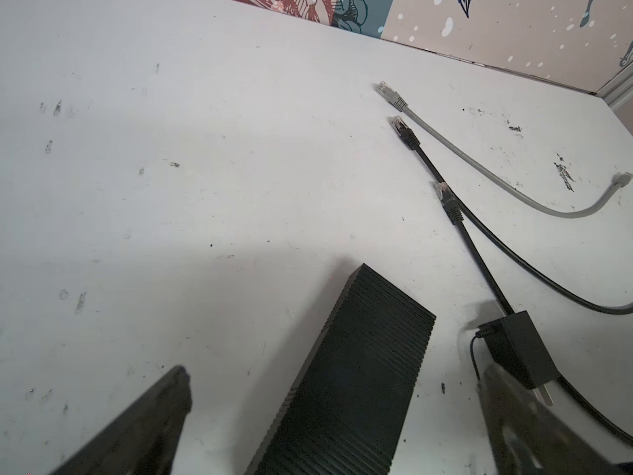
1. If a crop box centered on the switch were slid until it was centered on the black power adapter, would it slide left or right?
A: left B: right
B
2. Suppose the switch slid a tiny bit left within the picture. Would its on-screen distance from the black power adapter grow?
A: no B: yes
B
